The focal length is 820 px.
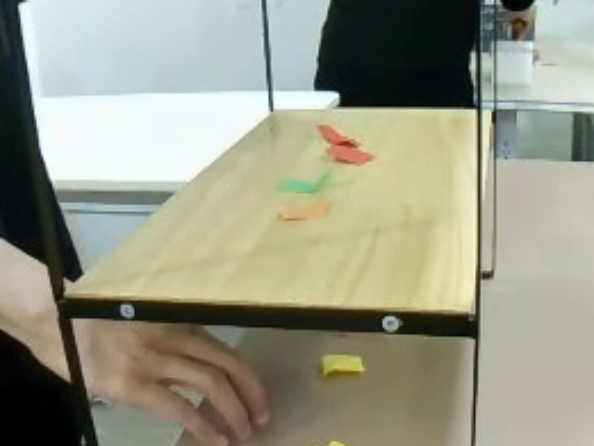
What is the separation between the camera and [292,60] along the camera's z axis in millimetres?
3680

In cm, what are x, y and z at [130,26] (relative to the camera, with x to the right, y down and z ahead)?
(-51.5, -61.9, 247.9)

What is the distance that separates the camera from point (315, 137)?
631 millimetres

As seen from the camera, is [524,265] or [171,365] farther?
[524,265]

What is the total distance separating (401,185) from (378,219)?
0.204 ft

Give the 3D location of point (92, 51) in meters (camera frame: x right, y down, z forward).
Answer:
(-0.579, -0.495, 2.256)

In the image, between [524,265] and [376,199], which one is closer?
[376,199]

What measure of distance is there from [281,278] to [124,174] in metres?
0.938

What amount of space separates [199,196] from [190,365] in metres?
0.106

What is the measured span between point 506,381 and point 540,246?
26.5 cm

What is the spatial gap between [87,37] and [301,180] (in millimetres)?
1858

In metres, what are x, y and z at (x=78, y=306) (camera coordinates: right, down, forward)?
(-0.108, 0.040, 0.393)

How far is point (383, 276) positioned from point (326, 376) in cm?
24.5

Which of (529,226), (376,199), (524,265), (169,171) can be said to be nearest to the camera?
(376,199)

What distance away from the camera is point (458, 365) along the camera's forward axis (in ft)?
2.022

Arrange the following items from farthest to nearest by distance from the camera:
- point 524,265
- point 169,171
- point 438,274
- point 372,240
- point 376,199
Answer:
point 169,171 → point 524,265 → point 376,199 → point 372,240 → point 438,274

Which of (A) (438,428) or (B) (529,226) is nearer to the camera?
(A) (438,428)

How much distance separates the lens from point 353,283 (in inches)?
14.96

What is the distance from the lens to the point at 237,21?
3.412 meters

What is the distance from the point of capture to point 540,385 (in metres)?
0.573

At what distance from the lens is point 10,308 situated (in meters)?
0.469

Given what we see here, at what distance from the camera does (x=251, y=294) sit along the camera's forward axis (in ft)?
1.237

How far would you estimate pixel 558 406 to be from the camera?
54.6 cm
